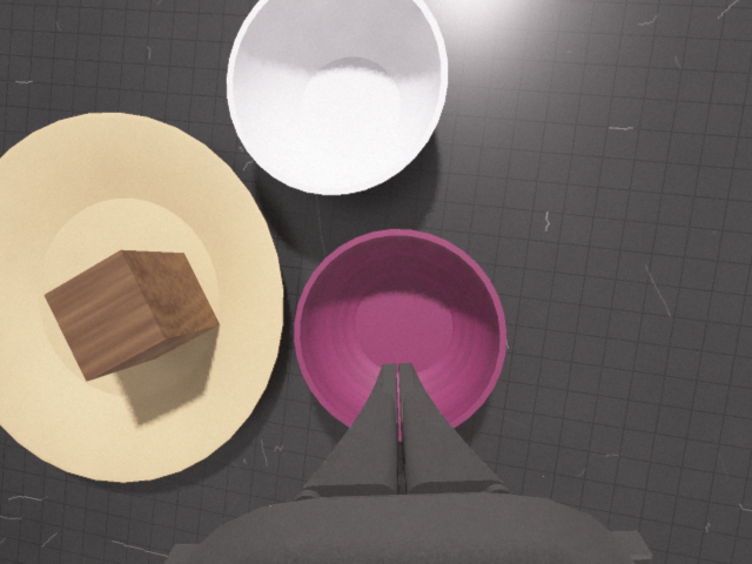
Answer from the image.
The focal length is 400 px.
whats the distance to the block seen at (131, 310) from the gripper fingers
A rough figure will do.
142 mm
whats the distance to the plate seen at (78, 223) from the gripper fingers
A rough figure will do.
241 mm
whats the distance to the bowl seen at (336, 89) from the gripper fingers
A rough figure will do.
173 mm
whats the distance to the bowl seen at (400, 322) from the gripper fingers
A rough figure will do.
89 mm
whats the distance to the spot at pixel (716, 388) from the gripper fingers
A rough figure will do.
187 mm
